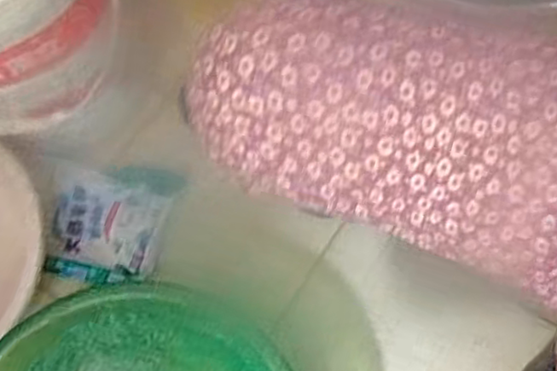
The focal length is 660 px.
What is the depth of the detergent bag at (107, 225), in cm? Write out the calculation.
Opposite edges: (50, 183), (186, 183)
Physical size ≈ 17.5 cm
Size in pixels = 186 − 50 = 136 px
Depth = focal length × physical size ÷ size in pixels = 660 × 17.5 ÷ 136 = 84.9 cm
